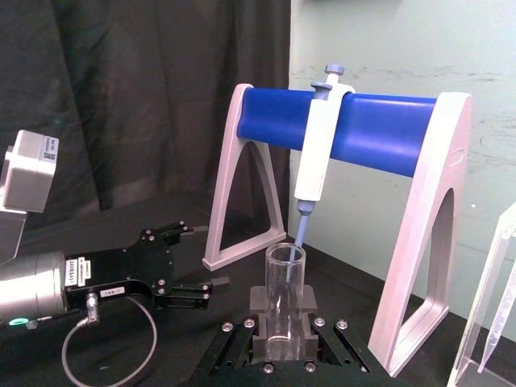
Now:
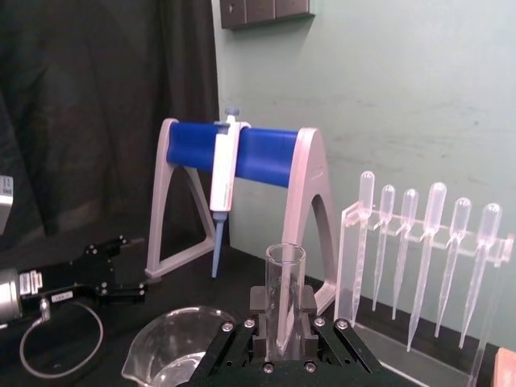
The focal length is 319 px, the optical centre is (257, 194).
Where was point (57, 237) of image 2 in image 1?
[111, 212]
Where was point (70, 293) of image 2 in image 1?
[122, 289]
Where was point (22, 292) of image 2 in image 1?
[67, 282]
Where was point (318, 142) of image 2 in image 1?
[466, 114]
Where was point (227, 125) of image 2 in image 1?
[328, 87]
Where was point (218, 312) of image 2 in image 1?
hidden
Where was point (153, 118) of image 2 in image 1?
[217, 89]
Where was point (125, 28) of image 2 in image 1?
out of view
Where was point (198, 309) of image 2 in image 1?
hidden
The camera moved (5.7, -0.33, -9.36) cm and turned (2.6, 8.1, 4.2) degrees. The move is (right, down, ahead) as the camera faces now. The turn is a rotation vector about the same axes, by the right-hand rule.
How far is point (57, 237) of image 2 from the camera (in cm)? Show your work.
In image 1: (111, 212)
Lens distortion: small
Corrected for the turn = (111, 212) rotated by (-2.6, -8.1, -4.2) degrees = (54, 242)
Shift in y = 242 − 237 = 5 px, too small to triangulate
Depth by eye ≈ 73.4 cm
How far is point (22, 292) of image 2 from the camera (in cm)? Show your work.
In image 1: (67, 282)
Lens distortion: small
Corrected for the turn = (67, 282) rotated by (-2.6, -8.1, -4.2) degrees = (5, 325)
Shift in y = 325 − 292 = 33 px
Pixels from centre = 325 − 194 = 131 px
Depth = (focal length × move down − pixels from centre × move ahead) ÷ shift = (319 × (-0.33) − 131 × (-9.36)) ÷ 33 = (-105.27 − (-1226.16)) ÷ 33 = 1120.89 ÷ 33 = 34.0 cm
